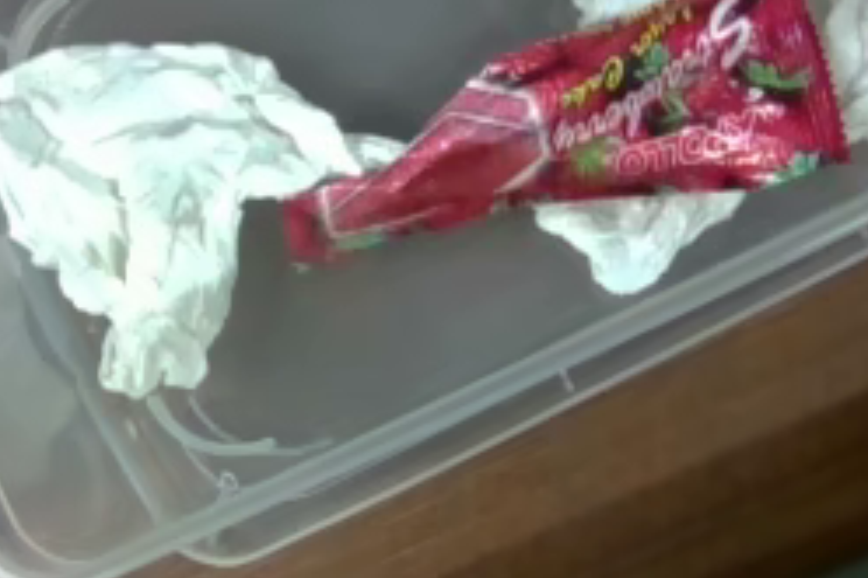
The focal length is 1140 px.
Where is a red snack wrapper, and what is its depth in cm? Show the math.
Position in the image: (670, 99)
Edges: (292, 238), (822, 45)
Apparent span = sqrt((822 - 292)^2 + (238 - 45)^2) = 564 px
Actual span ≈ 13.4 cm
Depth = focal length * actual span / apparent span = 1140 * 13.4 / 564 = 27.1 cm
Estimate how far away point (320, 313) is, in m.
0.313
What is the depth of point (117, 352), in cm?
30.2
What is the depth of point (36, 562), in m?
0.223
